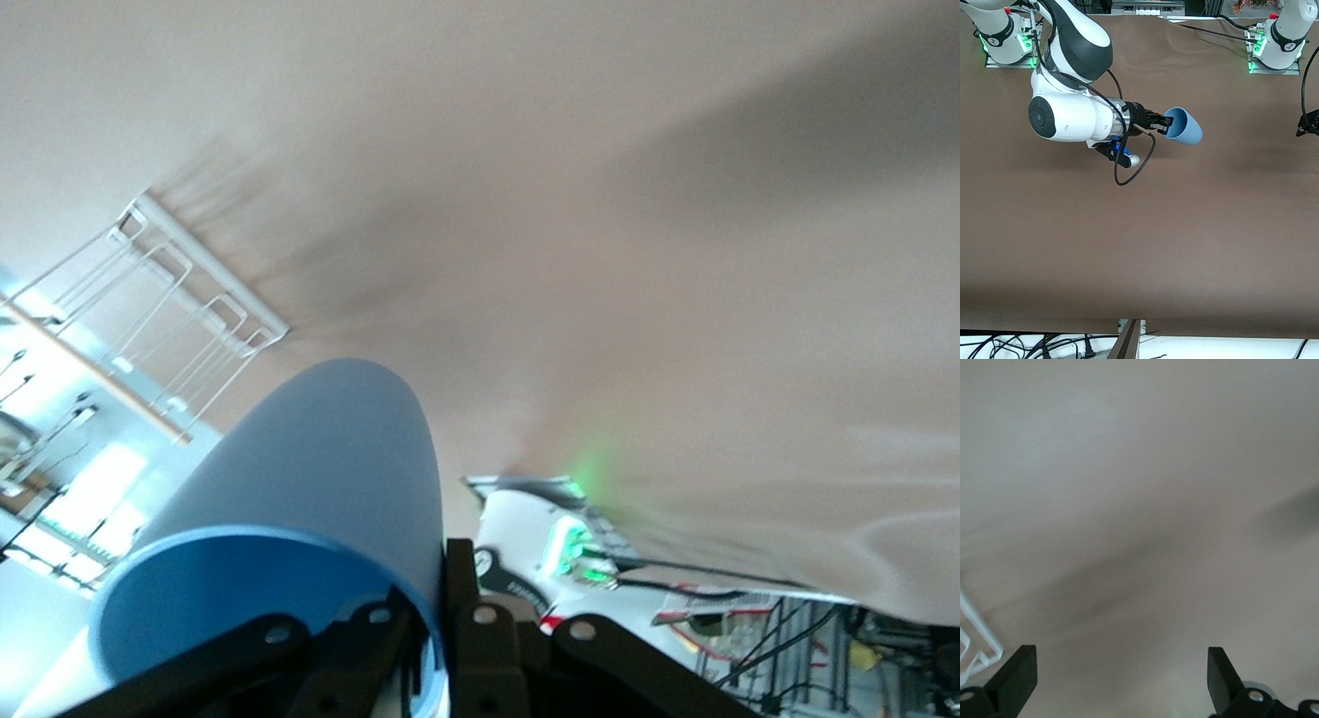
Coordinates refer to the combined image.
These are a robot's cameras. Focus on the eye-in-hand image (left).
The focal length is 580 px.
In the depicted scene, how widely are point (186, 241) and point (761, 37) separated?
2.095 ft

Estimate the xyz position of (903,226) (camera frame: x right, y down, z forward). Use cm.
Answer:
(25.5, -8.2, 34.9)

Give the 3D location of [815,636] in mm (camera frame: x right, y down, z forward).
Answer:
(746, 621, 1294)

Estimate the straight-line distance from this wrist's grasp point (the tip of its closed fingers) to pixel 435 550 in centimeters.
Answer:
2.5

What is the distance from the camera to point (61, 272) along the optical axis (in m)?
0.767

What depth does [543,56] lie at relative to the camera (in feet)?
1.203

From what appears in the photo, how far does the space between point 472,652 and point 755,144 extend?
1.156 feet

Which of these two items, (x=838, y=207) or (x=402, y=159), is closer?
(x=838, y=207)

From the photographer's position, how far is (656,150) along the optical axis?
0.380 meters

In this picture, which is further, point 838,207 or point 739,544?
point 739,544

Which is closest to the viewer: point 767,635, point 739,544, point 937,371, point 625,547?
point 937,371

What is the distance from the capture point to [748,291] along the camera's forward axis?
0.429 meters

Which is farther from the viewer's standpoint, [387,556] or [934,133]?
[934,133]

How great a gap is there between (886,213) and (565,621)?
0.356m

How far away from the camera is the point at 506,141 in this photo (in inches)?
16.69

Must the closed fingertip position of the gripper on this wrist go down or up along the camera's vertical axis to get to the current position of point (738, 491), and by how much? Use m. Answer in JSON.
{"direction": "down", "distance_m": 0.079}

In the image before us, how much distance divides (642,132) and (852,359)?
0.775 feet

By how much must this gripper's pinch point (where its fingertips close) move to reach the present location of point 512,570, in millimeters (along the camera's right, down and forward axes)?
(47, 205, 567)

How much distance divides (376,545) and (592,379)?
479 millimetres

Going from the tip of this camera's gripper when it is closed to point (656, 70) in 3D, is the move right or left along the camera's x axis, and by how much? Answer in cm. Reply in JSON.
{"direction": "right", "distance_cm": 11.4}

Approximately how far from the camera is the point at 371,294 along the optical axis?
63.3 cm

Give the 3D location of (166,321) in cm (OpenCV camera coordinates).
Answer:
(-46.9, -5.8, 85.0)

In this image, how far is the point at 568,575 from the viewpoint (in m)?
0.765

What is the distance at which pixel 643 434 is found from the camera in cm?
60.9

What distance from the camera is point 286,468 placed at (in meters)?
0.132

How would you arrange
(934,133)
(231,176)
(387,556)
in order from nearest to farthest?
1. (387,556)
2. (934,133)
3. (231,176)

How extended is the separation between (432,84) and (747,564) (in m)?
0.651
